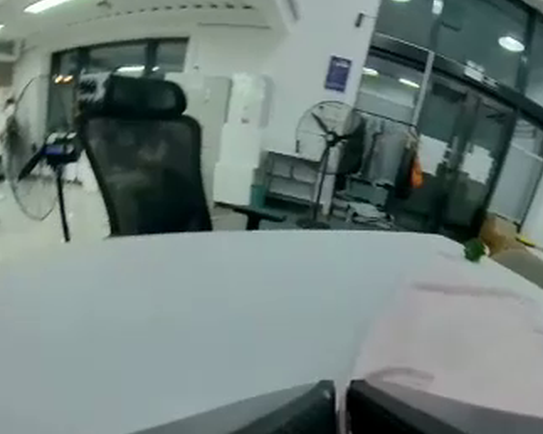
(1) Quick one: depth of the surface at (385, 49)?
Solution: roughly 3.04 meters
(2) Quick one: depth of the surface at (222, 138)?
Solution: roughly 3.17 meters
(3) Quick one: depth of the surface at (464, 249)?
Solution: roughly 0.59 meters
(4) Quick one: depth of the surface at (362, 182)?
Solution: roughly 3.56 meters
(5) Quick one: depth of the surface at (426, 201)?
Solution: roughly 3.42 meters
